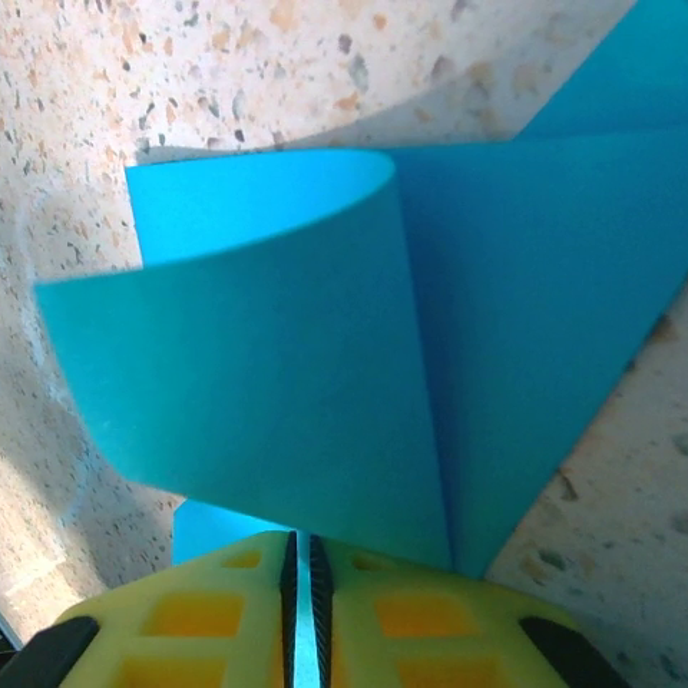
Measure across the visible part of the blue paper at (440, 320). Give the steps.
Physical size: about 4.5 cm
Opposite edges: (385, 154), (510, 531)
Size in pixels = sqrt((510 - 385)^2 + (531 - 154)^2) = 397 px
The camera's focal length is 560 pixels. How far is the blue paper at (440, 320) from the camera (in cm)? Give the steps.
Distance = focal length * physical size / size in pixels = 560 * 4.5 / 397 = 6.3 cm
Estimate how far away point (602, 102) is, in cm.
4.5
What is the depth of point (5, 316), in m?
0.160
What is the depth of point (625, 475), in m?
0.054
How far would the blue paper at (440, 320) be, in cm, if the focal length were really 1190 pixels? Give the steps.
Distance = focal length * physical size / size in pixels = 1190 * 4.5 / 397 = 13.5 cm
